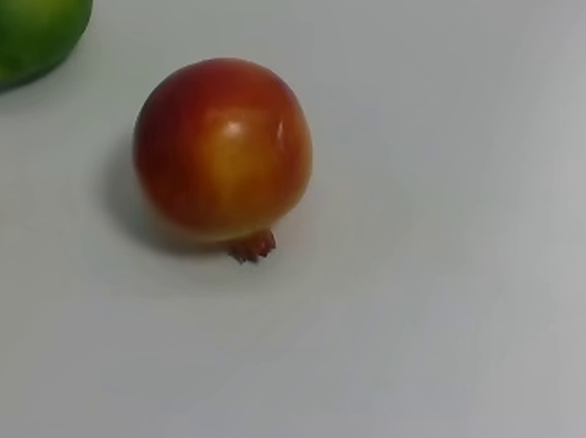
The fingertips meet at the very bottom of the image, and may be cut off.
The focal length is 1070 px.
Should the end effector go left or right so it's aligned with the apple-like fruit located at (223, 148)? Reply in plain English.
The answer is left.
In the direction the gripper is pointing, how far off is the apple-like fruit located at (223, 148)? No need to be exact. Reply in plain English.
Something like 12 inches.
